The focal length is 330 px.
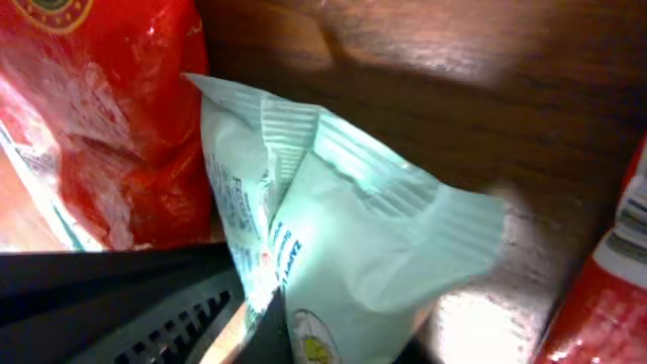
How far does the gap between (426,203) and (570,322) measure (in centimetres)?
3.4

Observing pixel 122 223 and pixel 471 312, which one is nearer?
pixel 471 312

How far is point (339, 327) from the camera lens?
0.064 meters

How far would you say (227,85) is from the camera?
8.1 cm

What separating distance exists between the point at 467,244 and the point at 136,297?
0.084 meters

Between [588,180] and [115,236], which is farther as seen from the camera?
[115,236]

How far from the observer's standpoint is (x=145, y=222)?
0.109 metres

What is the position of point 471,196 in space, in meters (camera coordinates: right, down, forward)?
(0.028, 0.003, 0.061)

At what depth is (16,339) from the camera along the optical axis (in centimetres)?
7.0

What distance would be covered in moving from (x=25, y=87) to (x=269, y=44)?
0.080 meters

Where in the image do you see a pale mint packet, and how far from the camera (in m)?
(334, 203), 0.069 m

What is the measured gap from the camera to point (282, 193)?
77mm

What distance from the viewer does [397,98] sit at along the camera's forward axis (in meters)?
0.069

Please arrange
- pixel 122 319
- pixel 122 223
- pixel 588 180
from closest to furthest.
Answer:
pixel 588 180, pixel 122 319, pixel 122 223

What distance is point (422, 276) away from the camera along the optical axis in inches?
2.41

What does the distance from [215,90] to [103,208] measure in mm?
70

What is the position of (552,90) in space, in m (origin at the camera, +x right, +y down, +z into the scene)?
(0.038, -0.015, 0.053)

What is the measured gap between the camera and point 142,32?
76 mm
